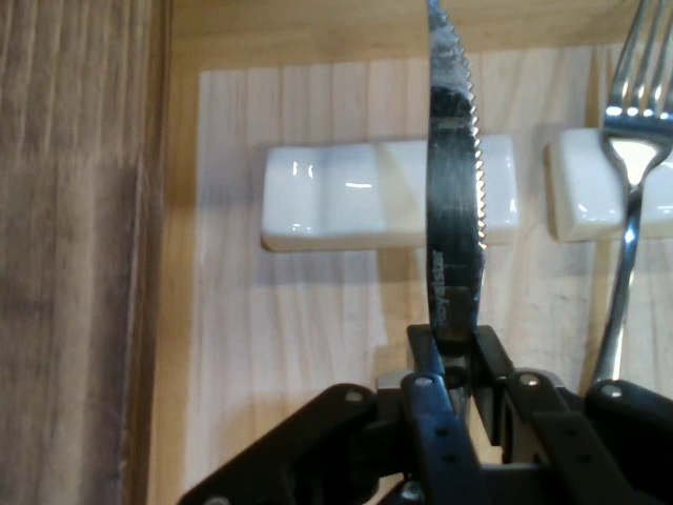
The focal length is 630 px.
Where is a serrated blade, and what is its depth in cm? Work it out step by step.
Location: (454, 202)
Opposite edges: (426, 177), (481, 177)
Span in the image = 481 - 426 = 55 px
True span ~ 1.4 cm
Distance = focal length * true span / span in the image = 630 * 1.4 / 55 = 16.0 cm
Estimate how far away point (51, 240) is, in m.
0.176
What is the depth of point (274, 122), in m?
0.293
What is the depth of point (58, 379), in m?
0.167
